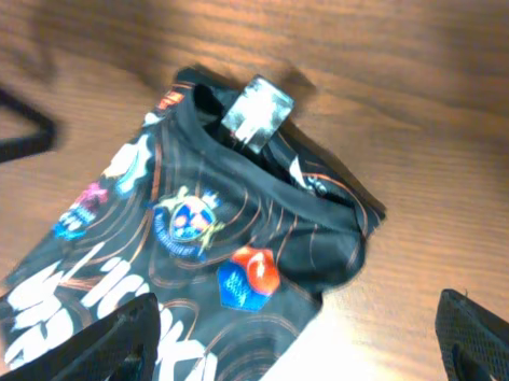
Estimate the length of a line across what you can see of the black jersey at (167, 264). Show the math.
Real span: about 17.0 cm
Opposite edges: (82, 193), (278, 357)
Span in the image = sqrt((278 - 82)^2 + (357 - 193)^2) = 256 px
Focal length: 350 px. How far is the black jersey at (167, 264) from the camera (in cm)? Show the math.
Depth = focal length * real span / span in the image = 350 * 17.0 / 256 = 23.2 cm
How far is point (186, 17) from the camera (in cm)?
26.1
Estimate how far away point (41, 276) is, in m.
0.234
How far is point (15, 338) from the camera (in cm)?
23.1
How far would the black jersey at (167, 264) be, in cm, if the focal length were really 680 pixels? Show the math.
Depth = focal length * real span / span in the image = 680 * 17.0 / 256 = 45.2 cm
